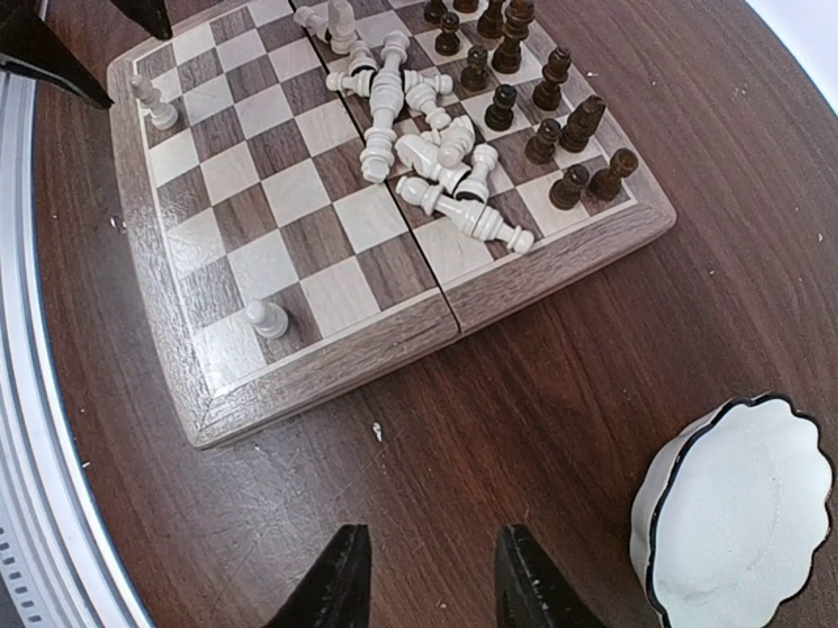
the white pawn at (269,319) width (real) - 2.1 cm
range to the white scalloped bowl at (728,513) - 20.0 cm
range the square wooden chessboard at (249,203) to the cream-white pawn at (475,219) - 11.5 cm
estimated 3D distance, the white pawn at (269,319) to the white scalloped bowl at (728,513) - 27.4 cm
